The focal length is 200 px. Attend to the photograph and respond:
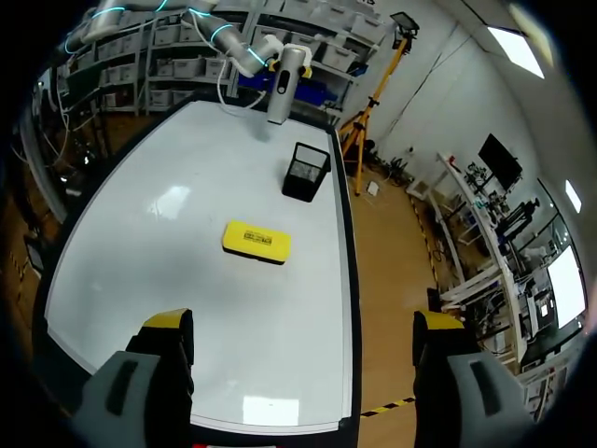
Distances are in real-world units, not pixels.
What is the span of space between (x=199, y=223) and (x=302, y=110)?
6.806ft

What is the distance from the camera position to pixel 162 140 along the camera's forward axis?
1.328 ft

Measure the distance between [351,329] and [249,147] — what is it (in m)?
0.500

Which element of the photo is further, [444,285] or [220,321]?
[444,285]

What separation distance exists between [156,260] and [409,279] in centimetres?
174.8

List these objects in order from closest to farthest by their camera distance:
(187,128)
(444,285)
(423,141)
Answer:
(187,128), (444,285), (423,141)

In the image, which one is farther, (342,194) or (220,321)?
(342,194)

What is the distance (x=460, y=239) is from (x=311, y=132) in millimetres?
2796

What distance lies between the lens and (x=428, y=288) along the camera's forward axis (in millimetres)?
1500

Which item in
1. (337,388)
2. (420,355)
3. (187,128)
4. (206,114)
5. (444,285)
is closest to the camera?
(420,355)

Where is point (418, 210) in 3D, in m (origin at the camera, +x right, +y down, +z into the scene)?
(1.481, -0.231, 2.217)

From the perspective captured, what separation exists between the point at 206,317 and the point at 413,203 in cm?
263.8

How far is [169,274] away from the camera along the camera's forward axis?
248 mm

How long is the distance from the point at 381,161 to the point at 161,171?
8.673 ft

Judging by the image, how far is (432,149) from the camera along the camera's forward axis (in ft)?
7.773

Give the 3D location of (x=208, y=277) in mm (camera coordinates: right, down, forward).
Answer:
(-146, 76, 272)

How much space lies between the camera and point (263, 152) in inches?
19.62

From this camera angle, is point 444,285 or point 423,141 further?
point 423,141

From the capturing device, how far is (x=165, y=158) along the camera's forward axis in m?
0.374

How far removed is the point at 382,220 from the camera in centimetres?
180.6

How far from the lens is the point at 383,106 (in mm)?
2020

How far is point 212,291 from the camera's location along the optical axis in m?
0.262

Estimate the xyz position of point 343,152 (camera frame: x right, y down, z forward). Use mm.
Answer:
(433, -810, 1965)
